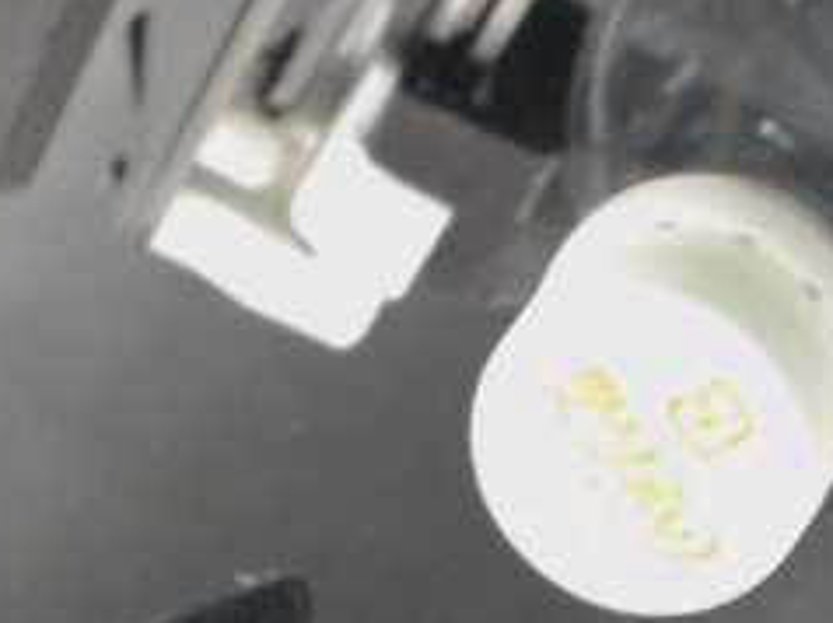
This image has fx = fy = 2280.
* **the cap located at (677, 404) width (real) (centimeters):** 3
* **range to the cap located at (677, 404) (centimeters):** 19
